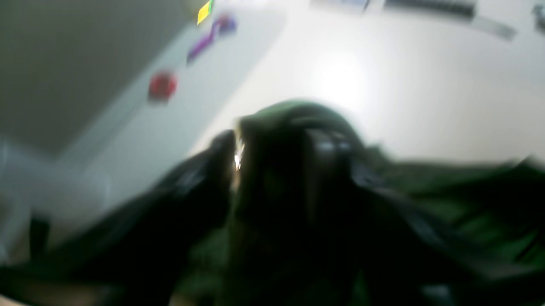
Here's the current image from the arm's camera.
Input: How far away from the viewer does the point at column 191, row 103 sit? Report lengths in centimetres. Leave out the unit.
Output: 39.4
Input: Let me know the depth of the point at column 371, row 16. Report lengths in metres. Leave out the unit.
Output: 0.421
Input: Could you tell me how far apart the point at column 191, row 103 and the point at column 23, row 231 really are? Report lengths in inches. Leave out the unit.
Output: 12.2
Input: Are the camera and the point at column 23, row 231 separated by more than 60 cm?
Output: No
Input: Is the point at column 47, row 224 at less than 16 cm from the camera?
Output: No
